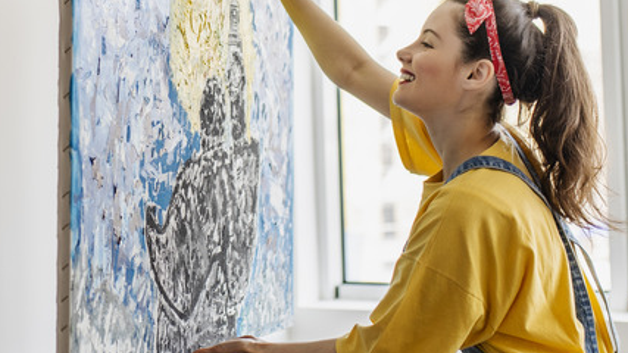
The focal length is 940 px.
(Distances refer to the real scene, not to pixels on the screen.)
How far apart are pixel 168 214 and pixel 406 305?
53 centimetres

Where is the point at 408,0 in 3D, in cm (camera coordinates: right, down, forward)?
(32, -60, 329)

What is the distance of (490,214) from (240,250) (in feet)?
2.39

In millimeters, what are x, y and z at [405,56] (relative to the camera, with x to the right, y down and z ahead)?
(154, -203, 1631)

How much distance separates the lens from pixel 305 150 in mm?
3284

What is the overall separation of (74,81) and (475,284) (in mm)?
658

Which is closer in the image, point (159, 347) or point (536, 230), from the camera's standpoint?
point (536, 230)

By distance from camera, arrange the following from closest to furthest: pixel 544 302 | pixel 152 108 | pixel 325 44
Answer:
pixel 544 302 → pixel 152 108 → pixel 325 44

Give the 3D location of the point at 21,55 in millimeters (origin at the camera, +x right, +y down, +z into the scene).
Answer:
(-559, -232, 1788)

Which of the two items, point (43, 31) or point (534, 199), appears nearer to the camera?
point (534, 199)

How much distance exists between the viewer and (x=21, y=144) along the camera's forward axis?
1778 mm

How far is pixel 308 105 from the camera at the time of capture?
10.9ft

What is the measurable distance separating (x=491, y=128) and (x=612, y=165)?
1.43 m

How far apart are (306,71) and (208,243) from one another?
160 cm

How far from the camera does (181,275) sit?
5.64 ft

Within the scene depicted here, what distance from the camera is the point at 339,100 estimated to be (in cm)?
340

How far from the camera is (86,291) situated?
4.72 ft

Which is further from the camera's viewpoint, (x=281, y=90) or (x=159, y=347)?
(x=281, y=90)

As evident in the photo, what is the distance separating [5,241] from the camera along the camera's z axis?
1.73 meters

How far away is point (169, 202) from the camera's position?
5.54ft

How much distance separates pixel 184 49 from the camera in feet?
5.76

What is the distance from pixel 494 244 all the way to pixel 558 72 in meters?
0.34

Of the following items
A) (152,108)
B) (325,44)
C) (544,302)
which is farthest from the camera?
(325,44)
